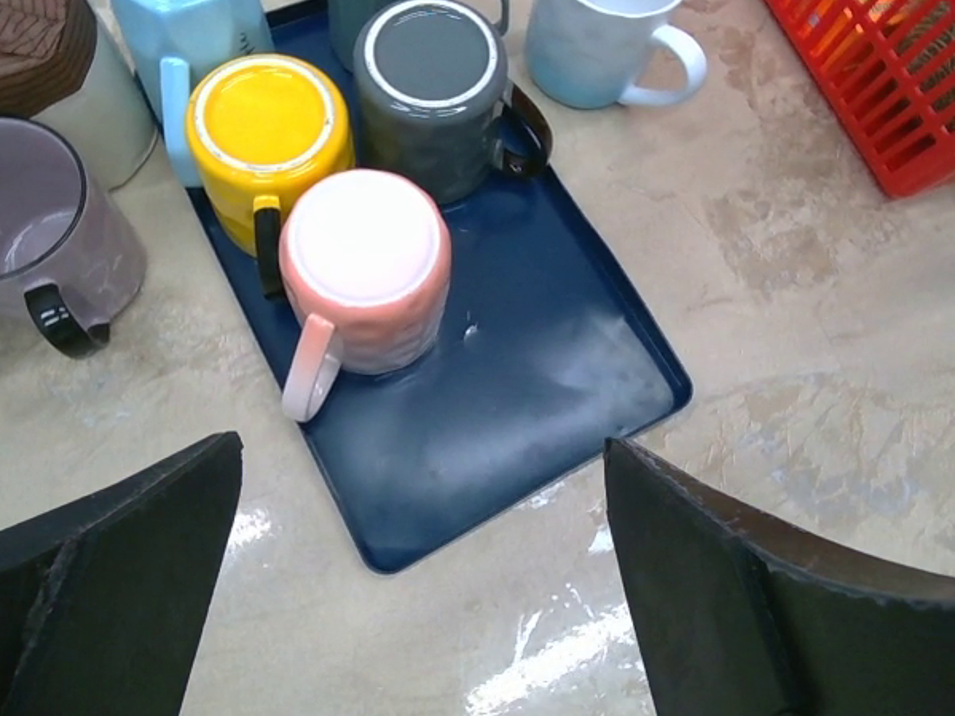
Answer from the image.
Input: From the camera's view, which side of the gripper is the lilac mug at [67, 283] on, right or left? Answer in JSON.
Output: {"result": "left"}
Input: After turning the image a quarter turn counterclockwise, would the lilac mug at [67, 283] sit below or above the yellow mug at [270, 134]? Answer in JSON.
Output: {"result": "below"}
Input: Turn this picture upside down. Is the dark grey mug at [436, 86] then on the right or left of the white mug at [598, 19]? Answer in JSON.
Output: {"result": "right"}
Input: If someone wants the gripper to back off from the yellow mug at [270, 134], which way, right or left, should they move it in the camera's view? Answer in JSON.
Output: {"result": "right"}
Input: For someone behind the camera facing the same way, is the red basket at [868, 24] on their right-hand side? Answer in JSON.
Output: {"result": "yes"}
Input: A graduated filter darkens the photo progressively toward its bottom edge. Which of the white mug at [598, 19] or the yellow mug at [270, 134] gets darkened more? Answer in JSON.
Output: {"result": "the yellow mug"}
